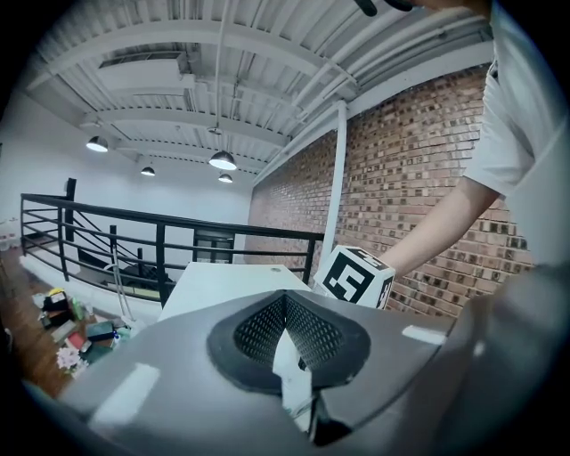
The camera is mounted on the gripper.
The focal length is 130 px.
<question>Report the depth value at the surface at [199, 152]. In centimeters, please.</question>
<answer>373.6</answer>
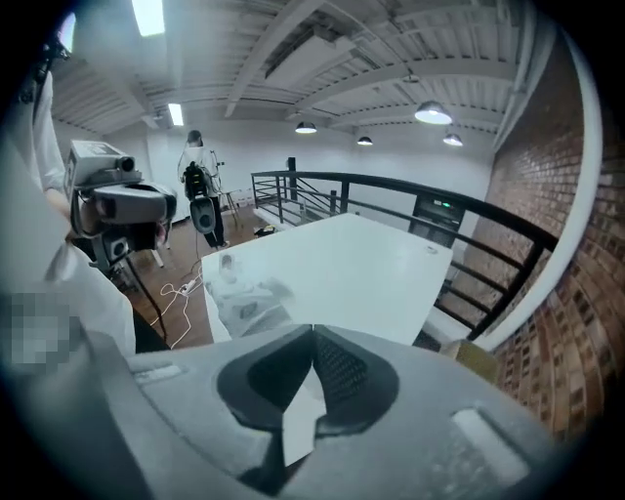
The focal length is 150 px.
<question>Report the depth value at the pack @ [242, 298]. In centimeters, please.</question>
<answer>25.2</answer>
